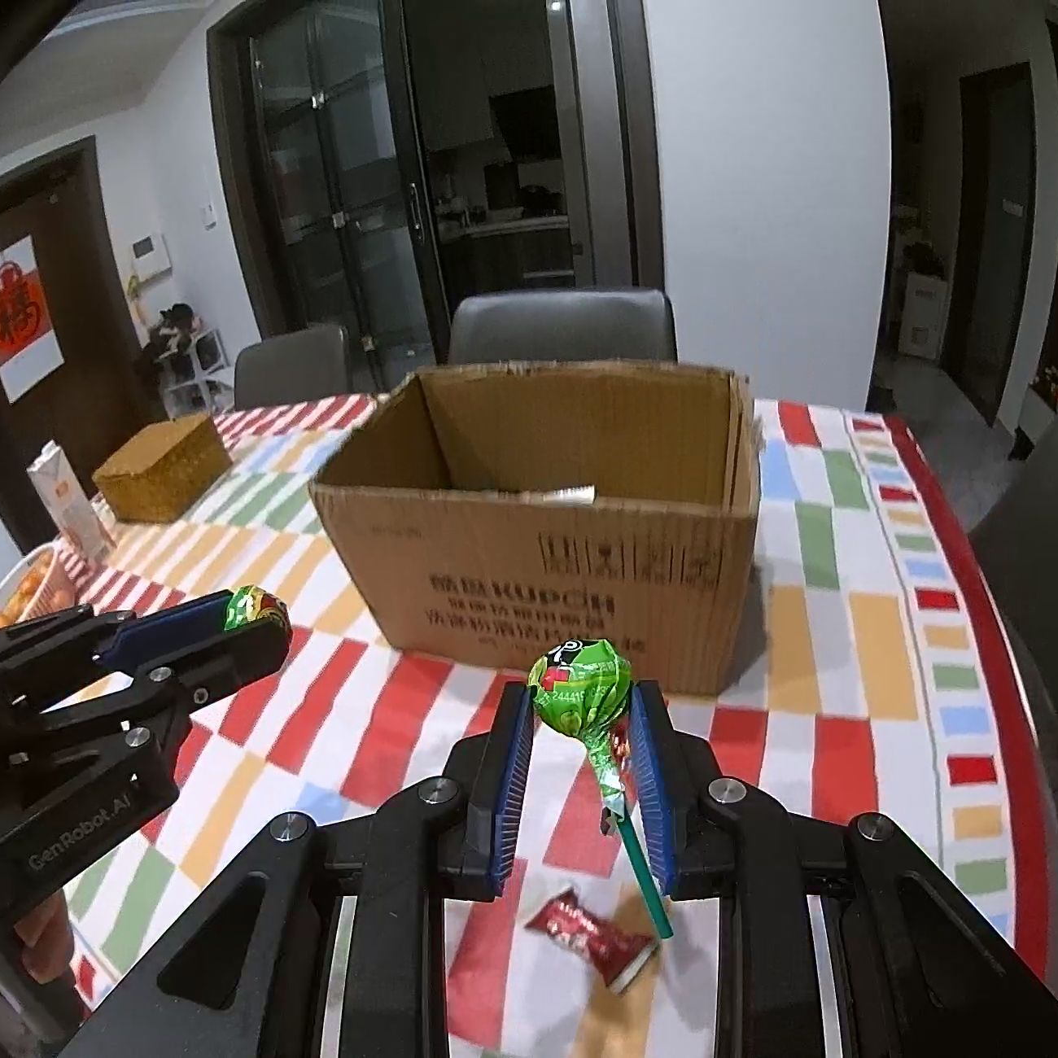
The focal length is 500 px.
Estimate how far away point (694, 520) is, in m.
0.20
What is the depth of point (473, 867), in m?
0.06
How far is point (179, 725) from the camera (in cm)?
9.1
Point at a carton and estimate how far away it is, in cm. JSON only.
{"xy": [457, 545], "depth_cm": 24.5}
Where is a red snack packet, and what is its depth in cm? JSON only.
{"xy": [615, 953], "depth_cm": 18.2}
